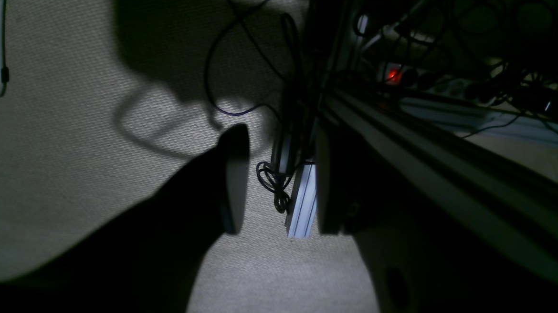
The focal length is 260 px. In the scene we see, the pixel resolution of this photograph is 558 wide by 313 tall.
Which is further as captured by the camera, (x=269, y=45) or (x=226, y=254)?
(x=226, y=254)

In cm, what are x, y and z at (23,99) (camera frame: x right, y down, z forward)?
(-53.7, -12.0, 56.1)

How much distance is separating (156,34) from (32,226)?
1.980 feet

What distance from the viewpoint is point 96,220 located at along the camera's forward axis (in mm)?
680

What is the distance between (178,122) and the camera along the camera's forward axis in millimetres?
581

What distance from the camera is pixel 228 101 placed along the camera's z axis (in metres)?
0.57

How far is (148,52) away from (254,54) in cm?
20.9

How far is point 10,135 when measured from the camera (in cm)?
59.0

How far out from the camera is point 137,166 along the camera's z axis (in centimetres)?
62.0

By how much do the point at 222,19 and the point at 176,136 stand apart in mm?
267

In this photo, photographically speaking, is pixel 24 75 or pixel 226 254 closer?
pixel 24 75

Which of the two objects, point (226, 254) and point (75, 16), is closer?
point (75, 16)

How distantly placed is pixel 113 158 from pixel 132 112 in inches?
4.98

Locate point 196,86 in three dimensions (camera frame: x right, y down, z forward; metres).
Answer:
(-0.170, -0.146, 0.551)

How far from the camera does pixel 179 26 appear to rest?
50.7 cm

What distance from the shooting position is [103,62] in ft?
1.75

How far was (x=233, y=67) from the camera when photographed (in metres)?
0.54

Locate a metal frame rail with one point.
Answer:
(408, 143)
